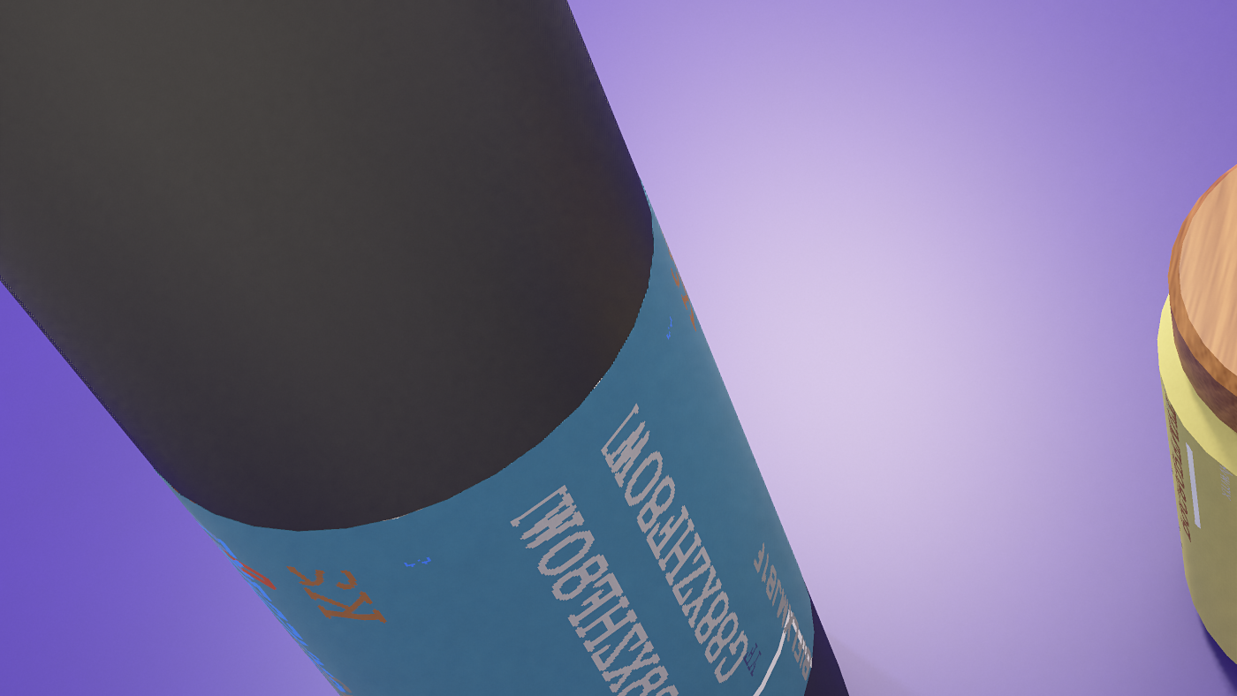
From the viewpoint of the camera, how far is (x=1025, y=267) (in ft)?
1.526

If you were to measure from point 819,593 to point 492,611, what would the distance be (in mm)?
150

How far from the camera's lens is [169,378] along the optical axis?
0.247 metres

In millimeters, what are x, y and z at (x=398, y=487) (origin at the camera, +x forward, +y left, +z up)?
(264, 31, -19)

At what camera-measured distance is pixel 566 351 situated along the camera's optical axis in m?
0.266

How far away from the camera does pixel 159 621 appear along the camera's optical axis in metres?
0.475

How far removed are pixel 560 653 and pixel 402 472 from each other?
0.055m

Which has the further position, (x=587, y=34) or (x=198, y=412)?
(x=587, y=34)

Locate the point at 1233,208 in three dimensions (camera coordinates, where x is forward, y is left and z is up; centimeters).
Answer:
(33.4, -10.8, 2.4)

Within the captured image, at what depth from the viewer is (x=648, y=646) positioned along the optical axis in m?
0.312

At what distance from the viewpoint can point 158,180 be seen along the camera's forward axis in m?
0.217

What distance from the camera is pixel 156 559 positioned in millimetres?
488

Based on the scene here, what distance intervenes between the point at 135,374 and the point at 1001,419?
24.4cm

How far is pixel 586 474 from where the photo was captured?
0.280m

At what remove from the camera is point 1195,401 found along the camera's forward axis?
332mm

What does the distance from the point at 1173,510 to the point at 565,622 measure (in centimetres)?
17.2

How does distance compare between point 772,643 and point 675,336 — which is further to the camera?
point 772,643

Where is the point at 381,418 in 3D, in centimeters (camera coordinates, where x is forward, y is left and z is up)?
(25.3, 3.2, -0.9)

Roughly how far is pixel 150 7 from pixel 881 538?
10.24 inches

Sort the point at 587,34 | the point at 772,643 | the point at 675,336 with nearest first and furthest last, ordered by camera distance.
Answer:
the point at 675,336 → the point at 772,643 → the point at 587,34

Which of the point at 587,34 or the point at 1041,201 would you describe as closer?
the point at 1041,201

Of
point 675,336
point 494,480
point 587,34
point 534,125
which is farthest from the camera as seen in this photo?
point 587,34
